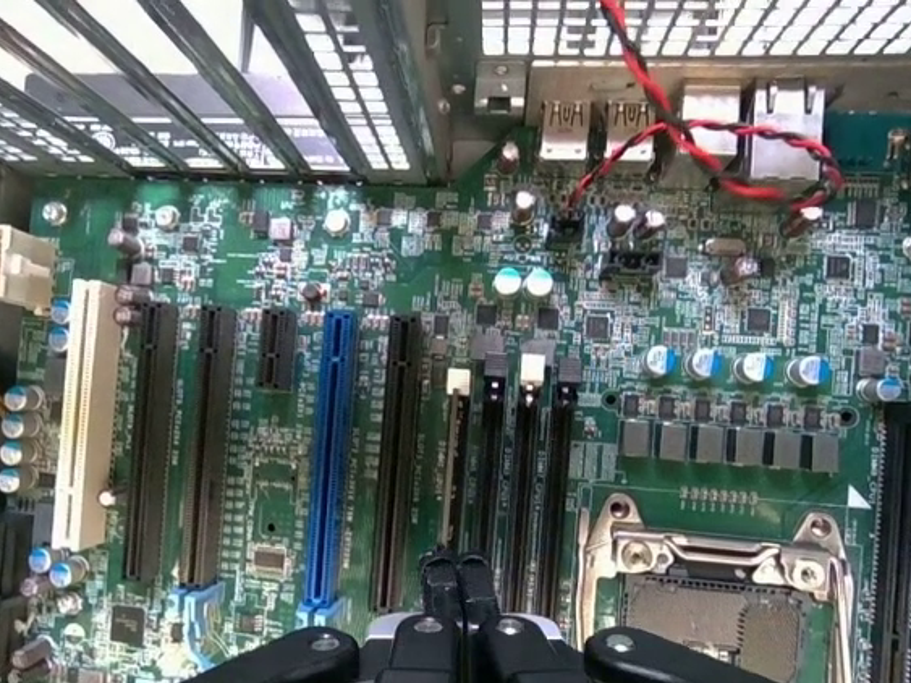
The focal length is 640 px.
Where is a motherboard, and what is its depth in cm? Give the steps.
Pixel: (295, 389)
Edges: (12, 440), (884, 412)
Size in pixels = sqrt((884 - 12)^2 + (440 - 412)^2) = 872 px
True size ≈ 27.1 cm
Distance from the camera = focal length * true size / size in pixels = 640 * 27.1 / 872 = 19.9 cm
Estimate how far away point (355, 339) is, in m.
0.199
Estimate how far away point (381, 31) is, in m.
0.119
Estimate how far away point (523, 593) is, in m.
0.190
